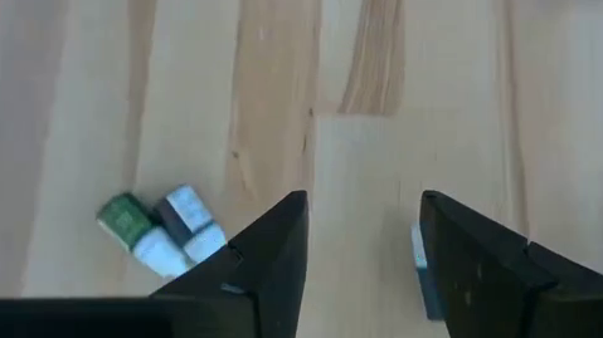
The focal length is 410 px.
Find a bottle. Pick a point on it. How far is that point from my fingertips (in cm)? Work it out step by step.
Where the fingertips would meet: pixel (374, 214), depth ≈ 10.9 cm
Bottle: pixel (125, 221), depth ≈ 17.8 cm
Ahead = object depth - fingertip depth = 17.8 - 10.9 = 6.9 cm
Right of the fingertips ≈ -10.2 cm
Down from the fingertips ≈ 1.5 cm
Distance = √(ahead² + right² + down²) = √(6.9² + (-10.2)² + 1.5²) = 12.4 cm
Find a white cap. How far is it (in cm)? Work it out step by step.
Position in the image: (155, 250)
Opposite edges: (150, 268), (174, 244)
Apparent size = √((174 - 150)² + (268 - 244)²) = 34 px
Real size ≈ 1.4 cm
Distance = focal length × real size / apparent size = 410 × 1.4 / 34 = 16.9 cm
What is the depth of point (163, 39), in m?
0.213
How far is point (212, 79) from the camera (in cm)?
20.9
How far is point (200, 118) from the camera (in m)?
0.205
